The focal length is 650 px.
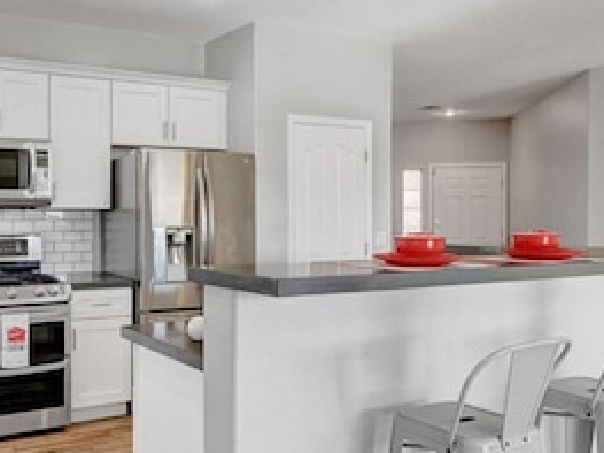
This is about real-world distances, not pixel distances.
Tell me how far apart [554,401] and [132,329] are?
1.46m

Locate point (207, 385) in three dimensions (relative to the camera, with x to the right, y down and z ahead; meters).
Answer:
(-0.29, 0.47, 1.94)

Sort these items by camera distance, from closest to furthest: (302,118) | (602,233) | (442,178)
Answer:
(302,118) → (602,233) → (442,178)

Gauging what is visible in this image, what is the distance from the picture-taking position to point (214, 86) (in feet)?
15.6

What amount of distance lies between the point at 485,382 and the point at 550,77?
5.43 m

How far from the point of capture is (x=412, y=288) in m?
2.18

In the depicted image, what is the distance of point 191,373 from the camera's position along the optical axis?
2.10m

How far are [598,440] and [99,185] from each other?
3.04 metres

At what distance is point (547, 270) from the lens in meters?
2.41

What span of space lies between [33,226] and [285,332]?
288cm

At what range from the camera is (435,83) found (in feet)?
23.7

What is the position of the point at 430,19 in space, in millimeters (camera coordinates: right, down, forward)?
(832, -1440, 4849)

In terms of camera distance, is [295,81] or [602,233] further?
[602,233]

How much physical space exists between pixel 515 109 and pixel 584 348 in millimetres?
6703

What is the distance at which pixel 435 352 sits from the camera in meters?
2.36

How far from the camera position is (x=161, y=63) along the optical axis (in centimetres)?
483

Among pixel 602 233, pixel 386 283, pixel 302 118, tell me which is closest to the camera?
pixel 386 283

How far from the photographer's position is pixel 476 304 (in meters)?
2.49

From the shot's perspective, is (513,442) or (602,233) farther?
(602,233)

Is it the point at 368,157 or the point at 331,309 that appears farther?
the point at 368,157

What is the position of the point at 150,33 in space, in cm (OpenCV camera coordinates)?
(-113, -145, 470)

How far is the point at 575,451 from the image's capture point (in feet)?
8.96

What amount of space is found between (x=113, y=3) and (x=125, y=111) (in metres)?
0.72
